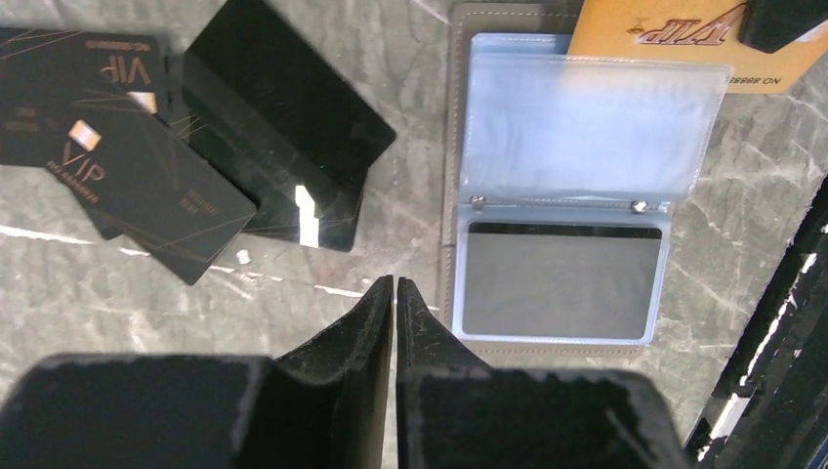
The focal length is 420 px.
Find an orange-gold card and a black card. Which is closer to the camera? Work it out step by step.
Orange-gold card: at (665, 29), depth ~ 14.1 cm
Black card: at (142, 181), depth ~ 18.5 cm
Comparison: 14.1 < 18.5
Answer: orange-gold card
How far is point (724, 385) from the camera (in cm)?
22.4
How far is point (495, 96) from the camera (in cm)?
16.6
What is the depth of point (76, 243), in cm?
20.6
